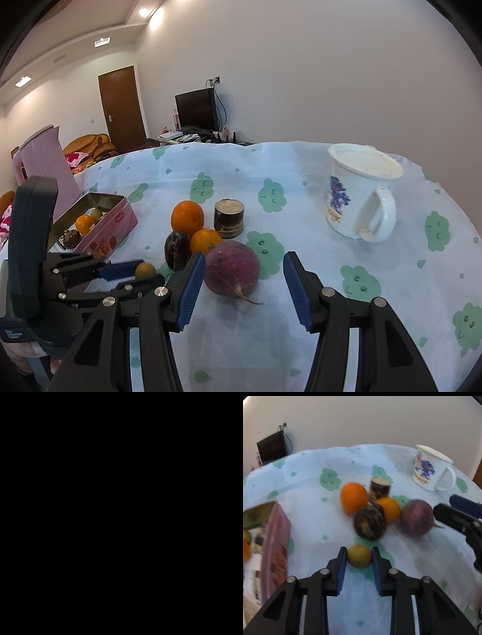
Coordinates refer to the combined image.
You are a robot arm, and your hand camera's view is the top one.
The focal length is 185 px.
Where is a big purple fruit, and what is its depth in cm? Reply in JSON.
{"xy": [232, 268], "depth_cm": 13.9}
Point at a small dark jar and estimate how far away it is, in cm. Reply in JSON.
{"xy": [229, 218], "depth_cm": 20.8}
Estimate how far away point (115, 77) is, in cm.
255.2
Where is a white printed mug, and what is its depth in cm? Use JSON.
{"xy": [359, 194], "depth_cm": 16.5}
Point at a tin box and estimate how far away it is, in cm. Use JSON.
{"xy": [104, 229], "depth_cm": 19.9}
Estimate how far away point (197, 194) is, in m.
0.310
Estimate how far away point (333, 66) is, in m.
0.763
